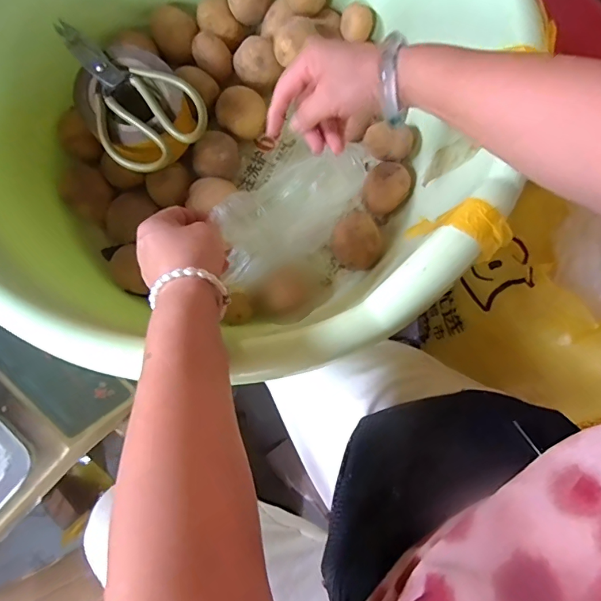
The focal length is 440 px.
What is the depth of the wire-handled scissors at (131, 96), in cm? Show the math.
Edge pixels: (54, 24), (183, 154)
True size parallel to the image plane ~ 19.7 cm
Size in pixels = sqrt((183 - 54)**2 + (154 - 24)**2) = 183 px
Distance from the camera = focal length * true size / size in pixels = 440 * 19.7 / 183 = 47.4 cm
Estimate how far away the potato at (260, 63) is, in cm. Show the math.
Edge pixels: (269, 40), (245, 85)
True size parallel to the image plane ~ 6.4 cm
Size in pixels = sqrt((269 - 245)**2 + (85 - 40)**2) = 51 px
Distance from the camera = focal length * true size / size in pixels = 440 * 6.4 / 51 = 55.2 cm
